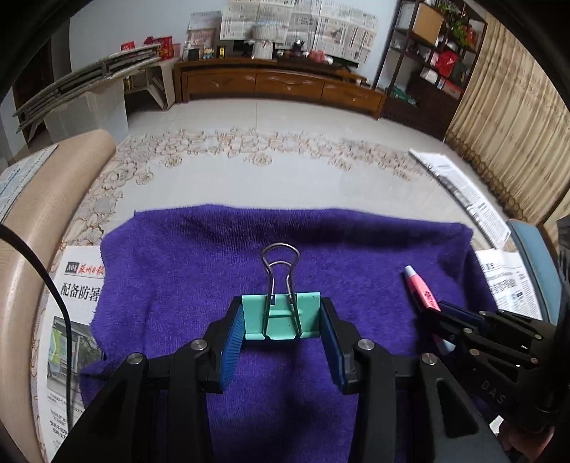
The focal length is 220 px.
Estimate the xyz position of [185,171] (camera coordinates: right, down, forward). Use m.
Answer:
(-0.113, -0.091, 0.230)

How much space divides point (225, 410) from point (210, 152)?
279 millimetres

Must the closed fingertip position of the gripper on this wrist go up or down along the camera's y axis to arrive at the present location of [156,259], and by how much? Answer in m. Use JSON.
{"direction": "up", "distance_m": 0.027}

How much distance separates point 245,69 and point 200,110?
1.576ft

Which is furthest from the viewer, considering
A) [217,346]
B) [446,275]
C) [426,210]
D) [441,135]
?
[441,135]

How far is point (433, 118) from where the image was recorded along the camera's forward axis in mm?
1675

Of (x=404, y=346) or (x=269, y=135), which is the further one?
(x=269, y=135)

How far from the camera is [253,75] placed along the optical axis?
4.291ft

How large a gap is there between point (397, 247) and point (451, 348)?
4.26 inches

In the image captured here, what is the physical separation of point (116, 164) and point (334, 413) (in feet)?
1.23

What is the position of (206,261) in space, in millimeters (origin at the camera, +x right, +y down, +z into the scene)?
(-56, 10, 156)

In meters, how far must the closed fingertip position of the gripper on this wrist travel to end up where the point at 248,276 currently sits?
0.04

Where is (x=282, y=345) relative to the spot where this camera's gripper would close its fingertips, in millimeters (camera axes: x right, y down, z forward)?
(1, 29, 3)

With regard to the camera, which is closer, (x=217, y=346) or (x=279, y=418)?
(x=217, y=346)

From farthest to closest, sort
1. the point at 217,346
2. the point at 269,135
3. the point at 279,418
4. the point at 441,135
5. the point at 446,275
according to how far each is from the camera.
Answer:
the point at 441,135
the point at 269,135
the point at 446,275
the point at 279,418
the point at 217,346

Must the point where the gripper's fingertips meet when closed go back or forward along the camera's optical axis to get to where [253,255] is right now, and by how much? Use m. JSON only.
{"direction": "forward", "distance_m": 0.035}

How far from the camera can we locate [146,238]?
0.447ft

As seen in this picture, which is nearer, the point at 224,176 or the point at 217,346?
the point at 217,346

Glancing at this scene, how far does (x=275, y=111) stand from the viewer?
4.557 feet

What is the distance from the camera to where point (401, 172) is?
302mm

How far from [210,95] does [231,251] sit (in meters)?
1.86

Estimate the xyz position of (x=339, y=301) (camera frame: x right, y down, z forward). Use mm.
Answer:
(43, 40, 156)

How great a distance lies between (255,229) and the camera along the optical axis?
0.16 metres

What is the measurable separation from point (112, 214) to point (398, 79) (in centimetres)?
272.2

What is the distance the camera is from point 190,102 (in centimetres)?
140.6

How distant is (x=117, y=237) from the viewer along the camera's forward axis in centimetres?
12.8

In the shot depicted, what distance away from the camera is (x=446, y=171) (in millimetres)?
356
